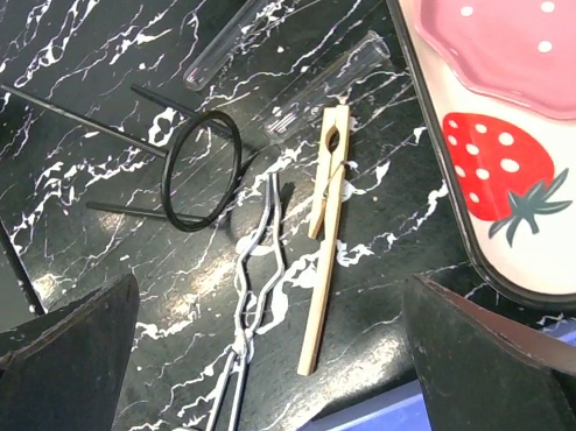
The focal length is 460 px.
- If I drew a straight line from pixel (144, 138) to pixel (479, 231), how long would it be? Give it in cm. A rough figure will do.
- Pixel (479, 231) lies at a distance from pixel (144, 138) of about 26 centimetres.
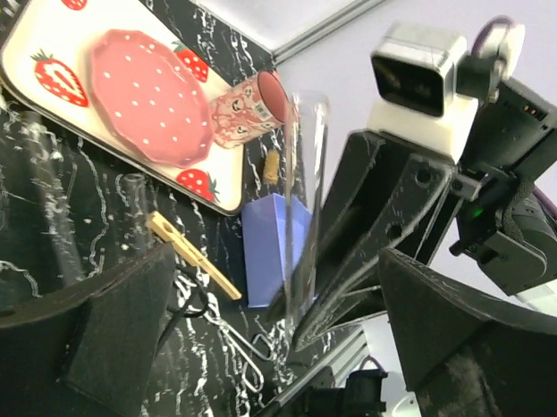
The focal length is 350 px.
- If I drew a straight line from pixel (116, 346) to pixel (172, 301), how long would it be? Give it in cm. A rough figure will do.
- Pixel (172, 301) lies at a distance from pixel (116, 346) of about 34 centimetres.
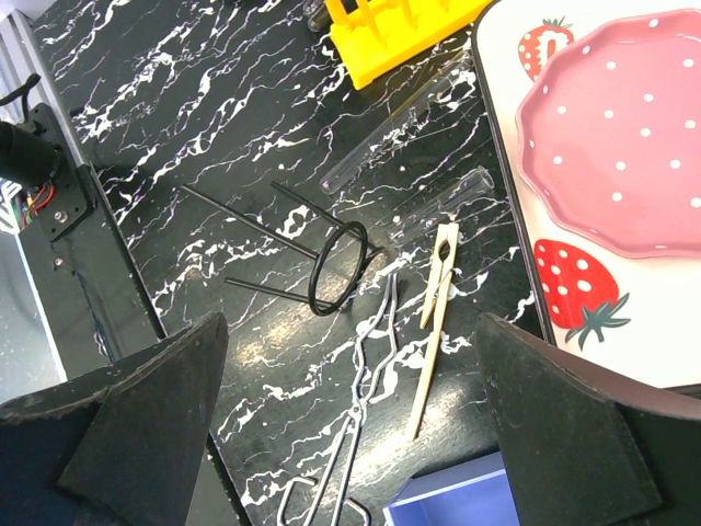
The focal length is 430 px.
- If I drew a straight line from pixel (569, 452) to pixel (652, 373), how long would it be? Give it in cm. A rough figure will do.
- Pixel (652, 373) lies at a distance from pixel (569, 452) of about 27 centimetres.
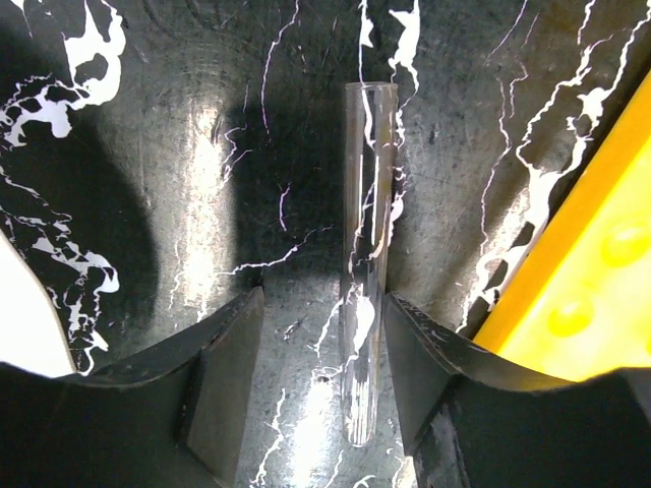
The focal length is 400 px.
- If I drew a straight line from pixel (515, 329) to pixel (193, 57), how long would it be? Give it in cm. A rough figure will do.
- Pixel (193, 57) lies at a distance from pixel (515, 329) of about 14 centimetres.
